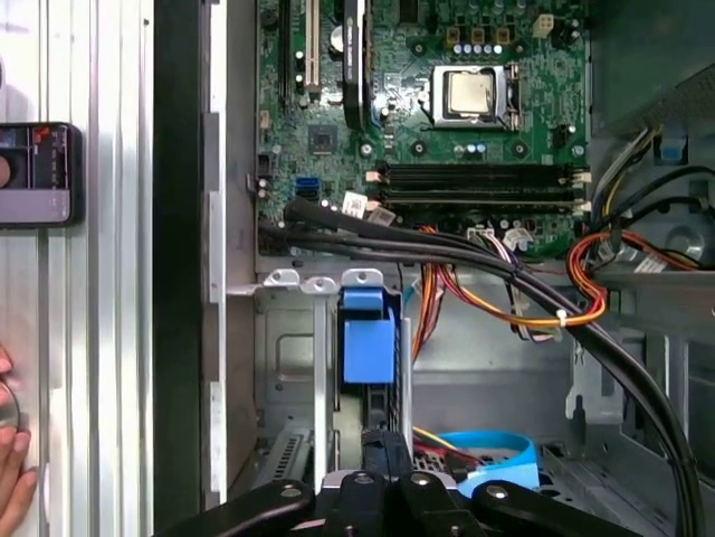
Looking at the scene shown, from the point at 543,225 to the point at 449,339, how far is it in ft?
0.361

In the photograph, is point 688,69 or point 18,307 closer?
point 688,69

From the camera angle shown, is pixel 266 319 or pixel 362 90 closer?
pixel 362 90

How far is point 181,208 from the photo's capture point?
170 mm

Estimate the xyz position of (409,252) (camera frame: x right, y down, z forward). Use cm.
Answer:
(3.0, -1.3, 25.9)

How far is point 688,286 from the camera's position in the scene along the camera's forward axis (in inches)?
8.83

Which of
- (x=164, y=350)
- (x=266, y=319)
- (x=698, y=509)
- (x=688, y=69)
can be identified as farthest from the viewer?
(x=266, y=319)

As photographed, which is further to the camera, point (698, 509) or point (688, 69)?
point (688, 69)

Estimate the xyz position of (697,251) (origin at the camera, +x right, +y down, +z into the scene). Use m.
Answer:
(0.257, -0.017, 0.331)

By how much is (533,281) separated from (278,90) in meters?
0.223

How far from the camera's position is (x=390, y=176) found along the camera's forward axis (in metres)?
0.318

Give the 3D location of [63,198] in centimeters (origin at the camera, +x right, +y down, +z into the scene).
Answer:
(-22.2, -5.7, 32.9)

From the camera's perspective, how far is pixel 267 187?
0.321m

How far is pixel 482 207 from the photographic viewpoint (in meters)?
0.302

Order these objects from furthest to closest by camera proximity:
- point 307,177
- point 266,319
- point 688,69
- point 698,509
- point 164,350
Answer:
point 266,319, point 307,177, point 688,69, point 698,509, point 164,350

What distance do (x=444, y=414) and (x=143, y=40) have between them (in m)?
0.375

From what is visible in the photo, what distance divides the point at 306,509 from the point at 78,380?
0.322 m

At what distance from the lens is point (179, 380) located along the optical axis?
6.68 inches

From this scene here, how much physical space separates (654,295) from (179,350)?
0.832ft

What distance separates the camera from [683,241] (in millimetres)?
333

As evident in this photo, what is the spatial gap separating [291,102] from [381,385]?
0.747 feet

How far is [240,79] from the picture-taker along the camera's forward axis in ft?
0.929

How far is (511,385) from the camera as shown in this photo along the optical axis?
34.1 centimetres
